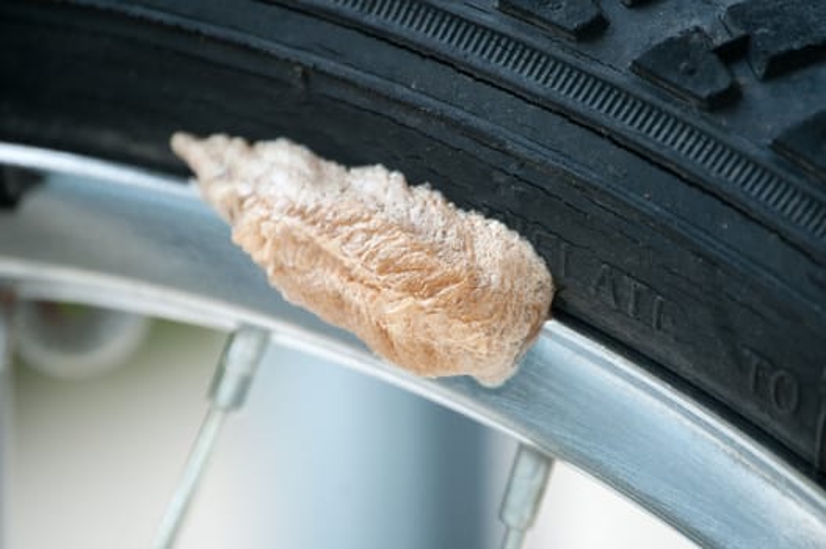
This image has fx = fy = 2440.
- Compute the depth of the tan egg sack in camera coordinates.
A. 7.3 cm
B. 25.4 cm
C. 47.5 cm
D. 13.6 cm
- B. 25.4 cm
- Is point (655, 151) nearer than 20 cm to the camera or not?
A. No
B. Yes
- A. No
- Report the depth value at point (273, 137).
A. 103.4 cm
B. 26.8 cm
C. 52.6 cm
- B. 26.8 cm
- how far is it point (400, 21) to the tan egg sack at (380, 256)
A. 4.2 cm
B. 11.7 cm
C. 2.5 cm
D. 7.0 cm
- C. 2.5 cm
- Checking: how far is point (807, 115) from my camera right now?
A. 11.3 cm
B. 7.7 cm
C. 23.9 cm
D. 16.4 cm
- C. 23.9 cm
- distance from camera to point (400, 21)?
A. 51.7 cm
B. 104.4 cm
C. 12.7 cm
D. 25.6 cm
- D. 25.6 cm
